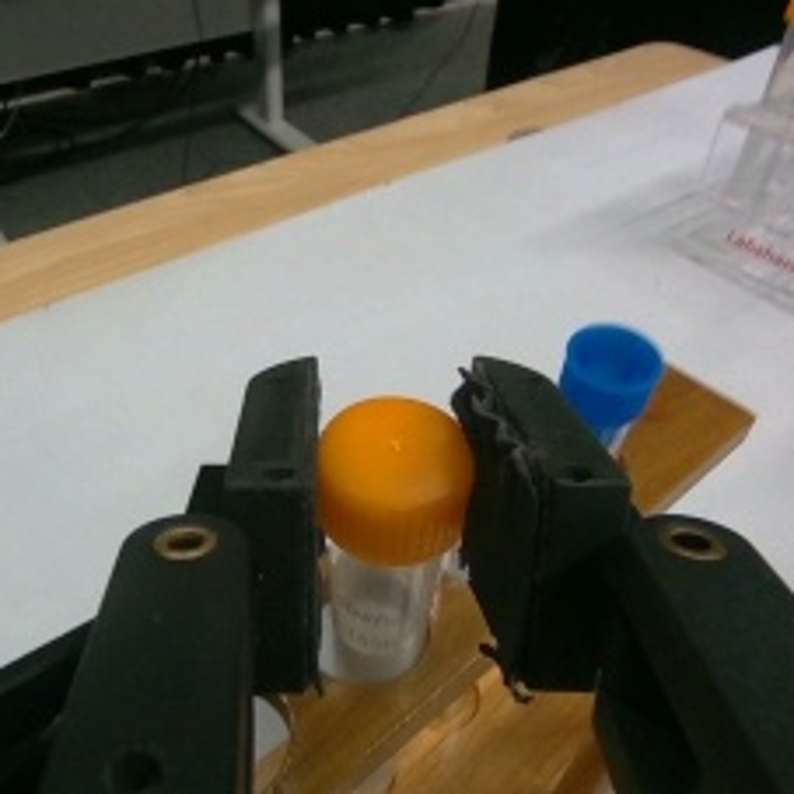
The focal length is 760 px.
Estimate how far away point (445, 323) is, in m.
0.337
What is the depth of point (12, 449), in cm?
28.1
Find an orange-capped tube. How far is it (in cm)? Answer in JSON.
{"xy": [390, 449], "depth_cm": 8.7}
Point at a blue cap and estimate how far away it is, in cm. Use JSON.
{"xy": [613, 358], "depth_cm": 13.2}
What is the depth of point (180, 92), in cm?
208.2
